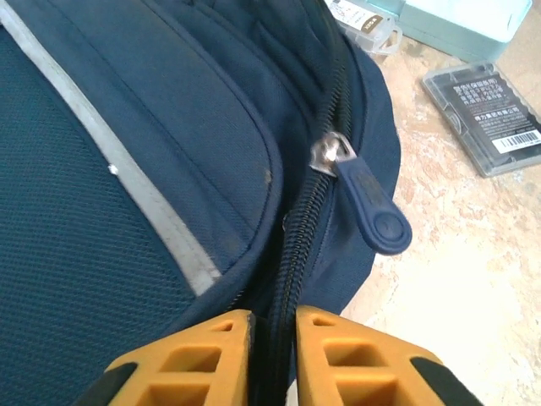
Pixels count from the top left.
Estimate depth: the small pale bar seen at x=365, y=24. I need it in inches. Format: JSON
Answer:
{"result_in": 10.0}
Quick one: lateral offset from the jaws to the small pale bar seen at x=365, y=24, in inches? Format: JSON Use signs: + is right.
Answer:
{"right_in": 2.8}
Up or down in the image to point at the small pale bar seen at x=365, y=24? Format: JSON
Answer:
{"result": "up"}
